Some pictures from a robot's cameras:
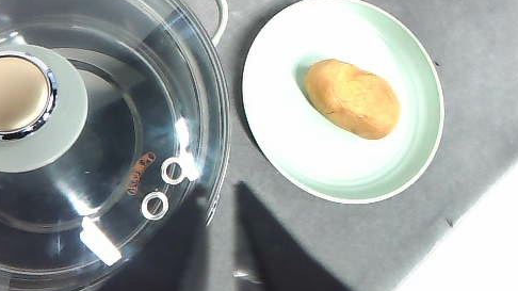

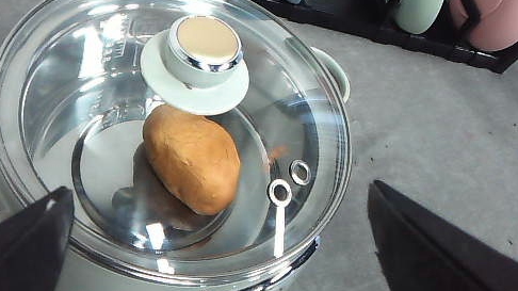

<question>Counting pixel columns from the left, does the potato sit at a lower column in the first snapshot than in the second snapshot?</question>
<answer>No</answer>
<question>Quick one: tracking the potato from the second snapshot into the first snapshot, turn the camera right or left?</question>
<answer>Right</answer>
